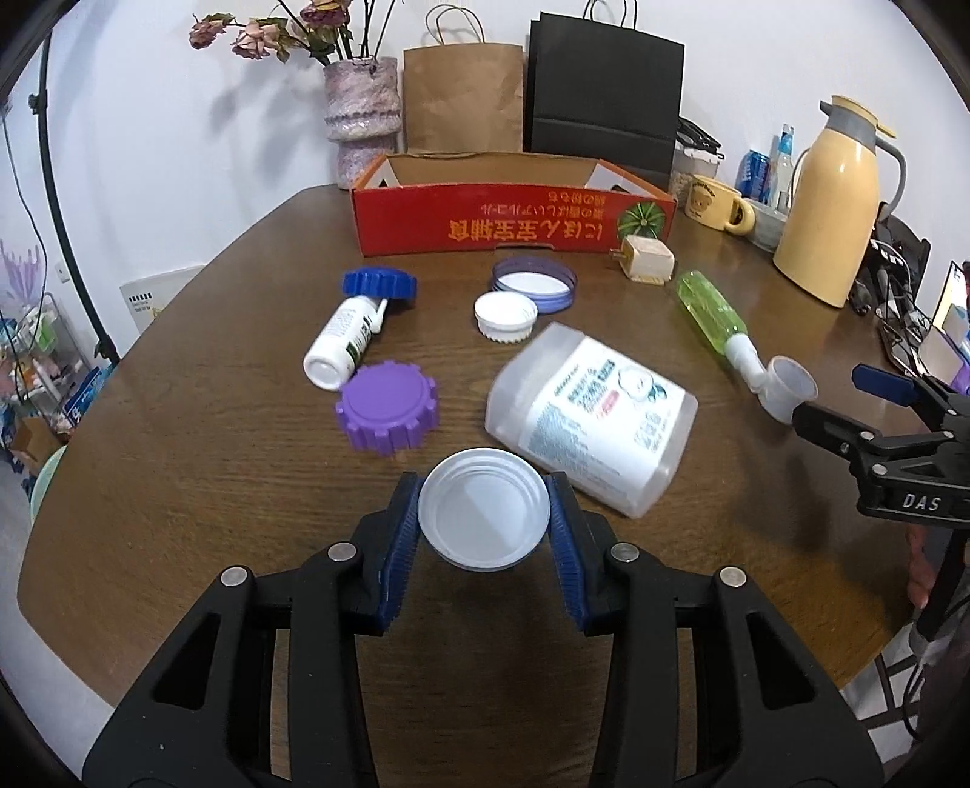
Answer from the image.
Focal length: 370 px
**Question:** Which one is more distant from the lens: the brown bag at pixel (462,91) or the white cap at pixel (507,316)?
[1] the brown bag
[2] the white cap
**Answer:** 1

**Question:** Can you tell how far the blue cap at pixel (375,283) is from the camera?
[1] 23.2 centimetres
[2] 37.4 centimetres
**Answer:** 1

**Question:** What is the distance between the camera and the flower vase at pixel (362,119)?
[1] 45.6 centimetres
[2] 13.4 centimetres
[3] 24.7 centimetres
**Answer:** 1

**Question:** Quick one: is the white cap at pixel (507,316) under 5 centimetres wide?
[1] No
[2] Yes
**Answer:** 2

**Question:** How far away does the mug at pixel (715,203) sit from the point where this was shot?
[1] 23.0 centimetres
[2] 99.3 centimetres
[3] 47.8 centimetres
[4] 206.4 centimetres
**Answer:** 3

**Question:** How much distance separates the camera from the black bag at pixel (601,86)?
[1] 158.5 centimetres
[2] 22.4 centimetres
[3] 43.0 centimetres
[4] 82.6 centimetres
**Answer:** 3

